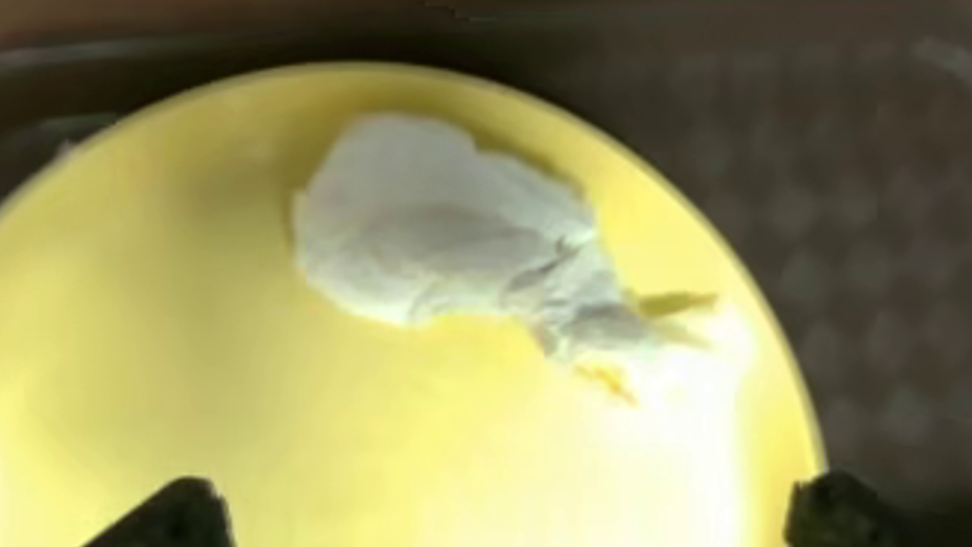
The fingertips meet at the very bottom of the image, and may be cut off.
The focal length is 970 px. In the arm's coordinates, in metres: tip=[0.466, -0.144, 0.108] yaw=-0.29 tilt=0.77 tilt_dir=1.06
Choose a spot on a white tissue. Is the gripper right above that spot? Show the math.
White tissue: at (441, 230)
Spot straight below the gripper: (382, 497)
Error right in the image ~ 0.008 m
Error up in the image ~ 0.053 m
Image right, in the arm's axes = (cos(yaw), sin(yaw)) = (cos(-0.29), sin(-0.29)) = (0.958, -0.286)
Image up, in the arm's axes = (-sin(yaw), cos(yaw)) = (0.286, 0.958)
Move = error right * image right + error up * image up = 0.008 * (0.958, -0.286) + 0.053 * (0.286, 0.958) = (0.023, 0.048) m
New position = tip + move = (0.466, -0.144) + (0.023, 0.048) = (0.489, -0.096) m
Length of the move = sqrt(0.023**2 + 0.048**2) = 0.053 m
Lined up (within 0.02 m)? 0.053 >= 0.02, so no
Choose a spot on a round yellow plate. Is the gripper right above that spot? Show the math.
Round yellow plate: at (506, 530)
Spot straight below the gripper: (382, 497)
Error right in the image ~ 0.027 m
Error up in the image ~ -0.007 m
Image right, in the arm's axes = (cos(yaw), sin(yaw)) = (cos(-0.29), sin(-0.29)) = (0.958, -0.286)
Image up, in the arm's axes = (-sin(yaw), cos(yaw)) = (0.286, 0.958)
Move = error right * image right + error up * image up = 0.027 * (0.958, -0.286) + (-0.007) * (0.286, 0.958) = (0.024, -0.014) m
New position = tip + move = (0.466, -0.144) + (0.024, -0.014) = (0.490, -0.158) m
Length of the move = sqrt(0.024**2 + (-0.014)**2) = 0.028 m
Lined up (within 0.02 m)? 0.028 >= 0.02, so no
